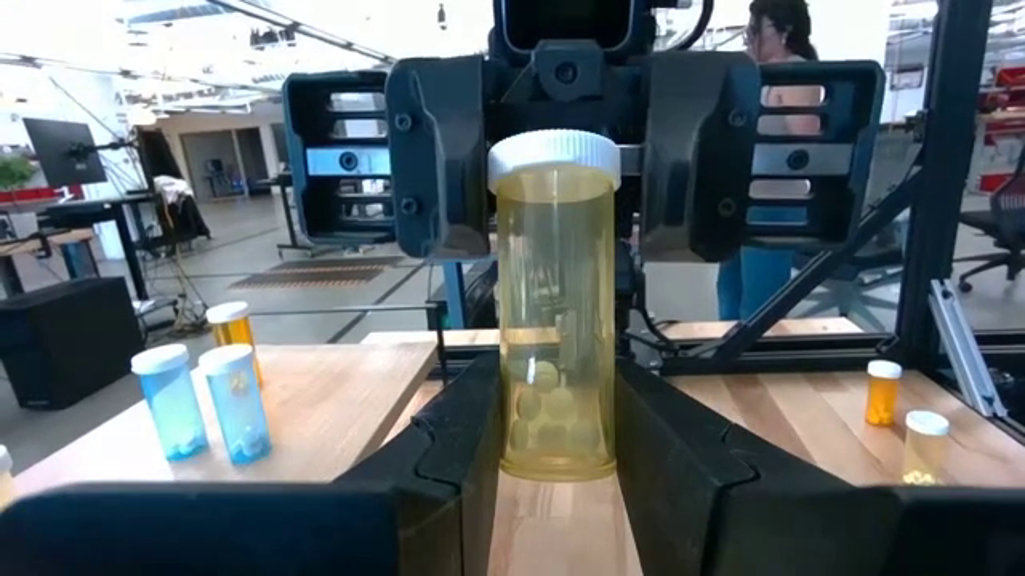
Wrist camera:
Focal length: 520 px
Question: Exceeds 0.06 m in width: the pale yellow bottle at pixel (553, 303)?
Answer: no

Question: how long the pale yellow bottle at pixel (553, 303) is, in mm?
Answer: 72 mm

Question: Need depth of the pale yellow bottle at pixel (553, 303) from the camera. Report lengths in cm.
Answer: 10.6 cm

